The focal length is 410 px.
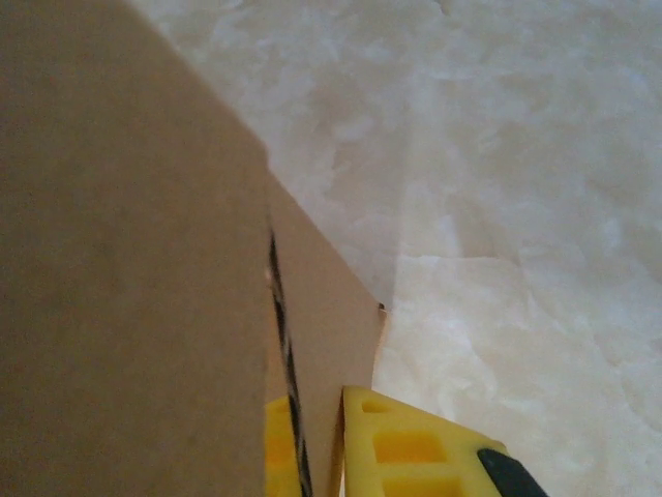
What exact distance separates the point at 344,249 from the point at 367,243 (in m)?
0.01

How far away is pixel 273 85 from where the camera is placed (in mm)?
278

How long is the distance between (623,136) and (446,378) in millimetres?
168

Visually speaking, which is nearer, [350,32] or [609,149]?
[609,149]

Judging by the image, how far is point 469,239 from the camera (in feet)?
0.76

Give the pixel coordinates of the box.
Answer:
(124, 259)

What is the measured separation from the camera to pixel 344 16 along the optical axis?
0.917 feet

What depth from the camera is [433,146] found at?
247 mm

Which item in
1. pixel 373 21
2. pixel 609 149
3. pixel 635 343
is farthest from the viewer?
pixel 373 21

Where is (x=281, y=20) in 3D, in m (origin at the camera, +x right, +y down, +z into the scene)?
(-0.035, -0.166, 0.289)

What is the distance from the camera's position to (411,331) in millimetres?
226

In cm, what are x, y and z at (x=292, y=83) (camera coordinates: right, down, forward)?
(-2.6, -11.5, 27.6)

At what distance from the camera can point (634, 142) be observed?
0.23 meters

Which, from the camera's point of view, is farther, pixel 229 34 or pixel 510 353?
pixel 229 34

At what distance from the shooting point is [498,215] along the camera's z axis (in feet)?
0.76

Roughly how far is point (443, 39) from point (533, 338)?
0.19 metres

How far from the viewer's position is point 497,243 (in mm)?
227

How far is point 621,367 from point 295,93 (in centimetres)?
24.7
